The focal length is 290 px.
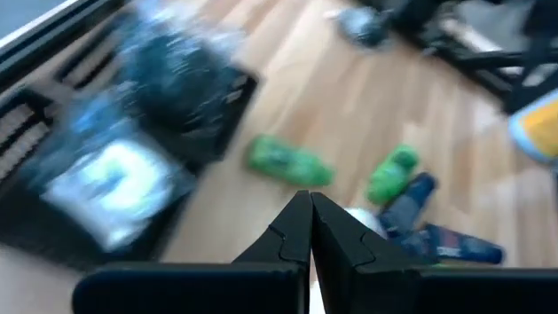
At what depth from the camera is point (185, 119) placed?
292 mm

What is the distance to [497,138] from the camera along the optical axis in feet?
1.680

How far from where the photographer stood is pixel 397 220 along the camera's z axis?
340mm

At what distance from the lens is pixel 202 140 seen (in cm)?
30.6

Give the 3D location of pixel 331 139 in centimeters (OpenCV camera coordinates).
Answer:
(6.9, -2.3, 37.7)

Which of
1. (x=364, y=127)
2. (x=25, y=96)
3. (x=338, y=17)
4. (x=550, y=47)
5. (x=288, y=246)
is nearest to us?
(x=288, y=246)

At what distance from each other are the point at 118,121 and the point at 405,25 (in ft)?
1.736

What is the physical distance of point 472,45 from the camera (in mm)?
576

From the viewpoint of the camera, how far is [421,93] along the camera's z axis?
48.8cm

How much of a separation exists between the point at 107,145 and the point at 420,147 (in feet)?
1.322

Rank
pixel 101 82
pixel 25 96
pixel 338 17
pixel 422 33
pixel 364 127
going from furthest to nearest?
pixel 422 33 > pixel 338 17 > pixel 364 127 > pixel 101 82 > pixel 25 96

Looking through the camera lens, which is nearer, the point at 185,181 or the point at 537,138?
the point at 185,181

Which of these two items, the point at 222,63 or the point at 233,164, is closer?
the point at 222,63

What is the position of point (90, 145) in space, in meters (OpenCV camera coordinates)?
(-0.152, -0.010, 0.231)

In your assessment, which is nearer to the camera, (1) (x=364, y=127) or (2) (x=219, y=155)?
(2) (x=219, y=155)

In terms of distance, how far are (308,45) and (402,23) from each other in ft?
0.755

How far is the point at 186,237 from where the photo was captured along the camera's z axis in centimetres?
26.6

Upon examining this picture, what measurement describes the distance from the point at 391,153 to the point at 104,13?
1.279 feet

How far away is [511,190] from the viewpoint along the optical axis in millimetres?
464

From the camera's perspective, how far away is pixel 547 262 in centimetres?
42.1

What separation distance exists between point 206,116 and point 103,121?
95 mm

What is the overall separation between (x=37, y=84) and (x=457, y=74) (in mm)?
637

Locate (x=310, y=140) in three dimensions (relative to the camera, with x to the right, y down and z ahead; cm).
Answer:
(3.9, -2.1, 36.4)
